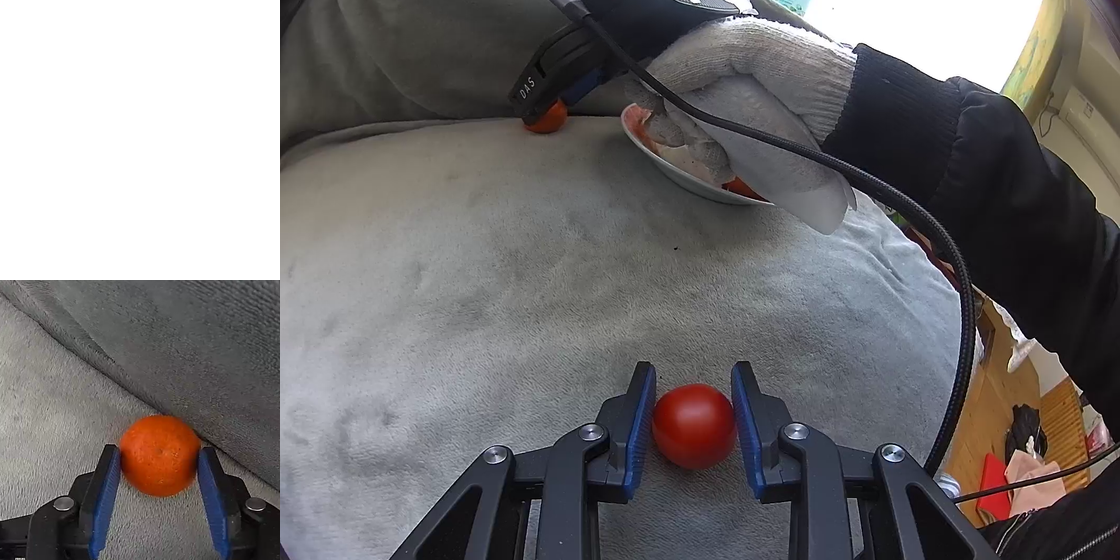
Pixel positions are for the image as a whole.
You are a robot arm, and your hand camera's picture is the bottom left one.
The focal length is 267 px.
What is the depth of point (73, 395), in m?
0.149
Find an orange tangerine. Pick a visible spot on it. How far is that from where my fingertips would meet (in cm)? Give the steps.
Where the fingertips would meet: at (157, 459), depth ≈ 12.9 cm
Orange tangerine: at (160, 456), depth ≈ 11.5 cm
Forward = object depth − fingertip depth = 11.5 − 12.9 = -1.4 cm
Right of the fingertips ≈ 0.1 cm
Down from the fingertips ≈ -0.6 cm
Straight-line distance = √(forward² + right² + down²) = √((-1.4)² + 0.1² + (-0.6)²) = 1.5 cm
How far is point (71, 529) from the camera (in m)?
0.069
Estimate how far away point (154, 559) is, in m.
0.116
